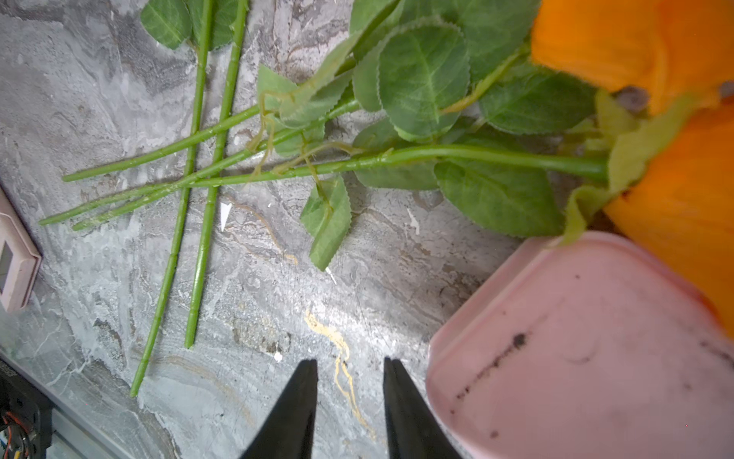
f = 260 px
Prompt: With the origin at the stem @ (x=207, y=222) and x increasing to the left in the image, is the tall orange rose @ (x=656, y=45)'s x coordinate negative or positive?
Response: negative

Prompt: To push the tall orange rose @ (x=656, y=45) closer to the stem @ (x=207, y=222), which way in the camera image should the gripper shove it, left or right?
Response: left

Prompt: With a depth crop keeping only points farther than some threshold, which of the tall orange rose @ (x=656, y=45) or the stem @ (x=207, y=222) could be kept while the other is removed?
Response: the stem

Prompt: Suppose the image is mirrored top-to-bottom; is the tall orange rose @ (x=656, y=45) then positioned higher in it than the stem @ (x=207, y=222)?
Response: no

